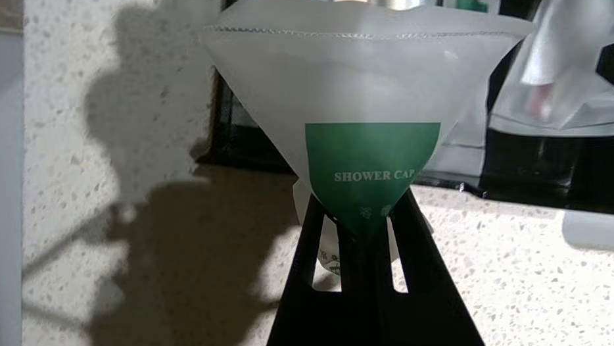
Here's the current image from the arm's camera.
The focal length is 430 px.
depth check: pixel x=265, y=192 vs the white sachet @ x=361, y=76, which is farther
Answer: pixel x=265, y=192
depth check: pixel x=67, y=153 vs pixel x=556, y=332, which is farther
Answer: pixel x=556, y=332
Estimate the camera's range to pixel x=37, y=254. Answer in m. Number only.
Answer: 0.244
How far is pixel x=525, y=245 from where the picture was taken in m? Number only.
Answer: 0.263
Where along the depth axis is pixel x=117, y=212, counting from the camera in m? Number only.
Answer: 0.243
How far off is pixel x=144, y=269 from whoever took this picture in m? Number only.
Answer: 0.249
